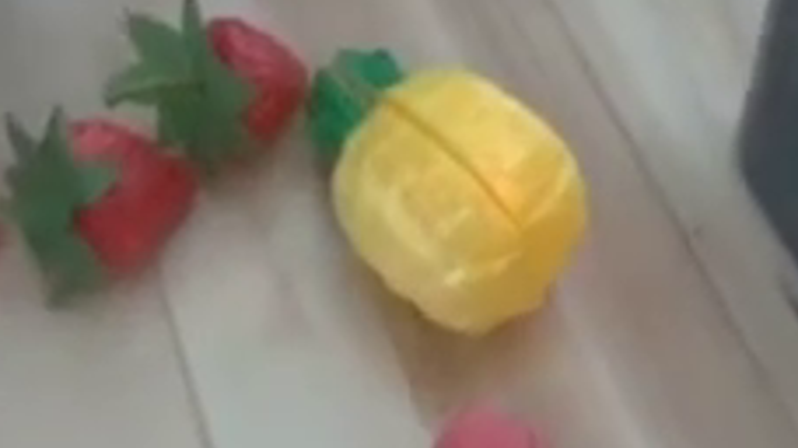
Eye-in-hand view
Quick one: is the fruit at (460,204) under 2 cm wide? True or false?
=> false
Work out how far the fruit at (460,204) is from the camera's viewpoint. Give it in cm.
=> 22.5 cm, roughly.
